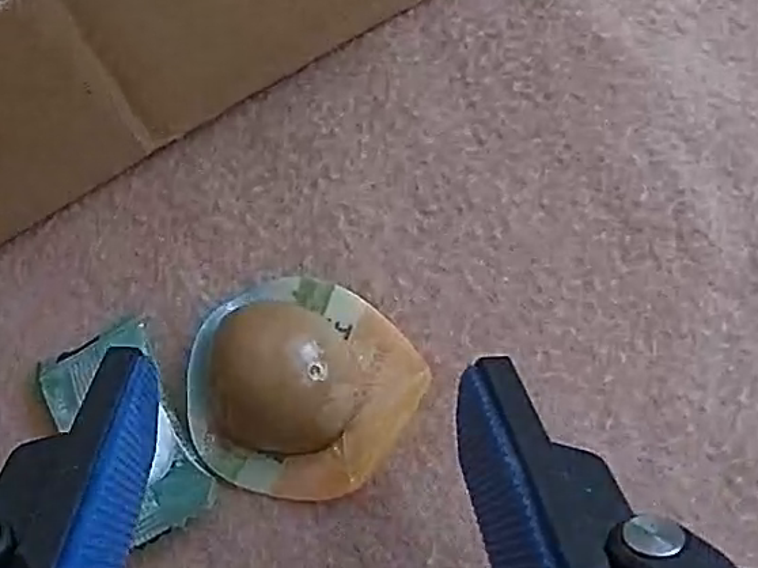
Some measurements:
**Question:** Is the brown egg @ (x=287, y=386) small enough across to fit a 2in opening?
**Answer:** Yes

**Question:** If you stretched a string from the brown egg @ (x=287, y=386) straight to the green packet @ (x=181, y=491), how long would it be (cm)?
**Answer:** Close to 2.8cm.

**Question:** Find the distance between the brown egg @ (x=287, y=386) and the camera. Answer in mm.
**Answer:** Roughly 137mm.

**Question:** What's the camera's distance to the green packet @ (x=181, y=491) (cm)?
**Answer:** The green packet @ (x=181, y=491) sits about 13.9cm away.

